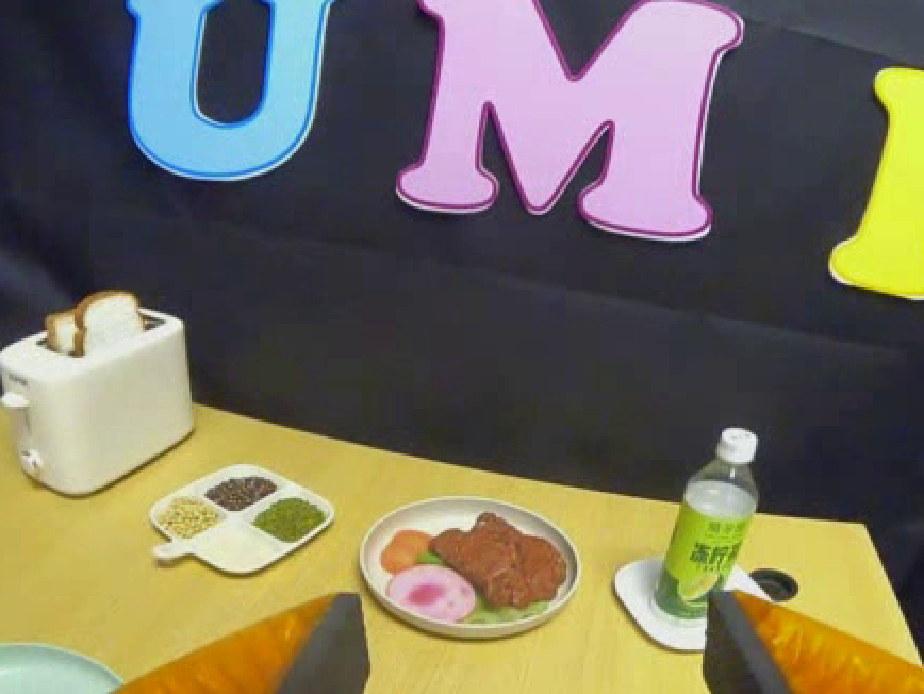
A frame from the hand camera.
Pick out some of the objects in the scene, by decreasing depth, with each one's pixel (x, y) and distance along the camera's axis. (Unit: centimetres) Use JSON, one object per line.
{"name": "bread slice", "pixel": [113, 318], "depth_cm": 67.0}
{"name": "brown meat", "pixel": [507, 567], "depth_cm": 58.7}
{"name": "white divided dish", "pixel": [231, 546], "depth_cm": 58.3}
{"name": "green labelled bottle", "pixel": [716, 511], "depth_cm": 51.6}

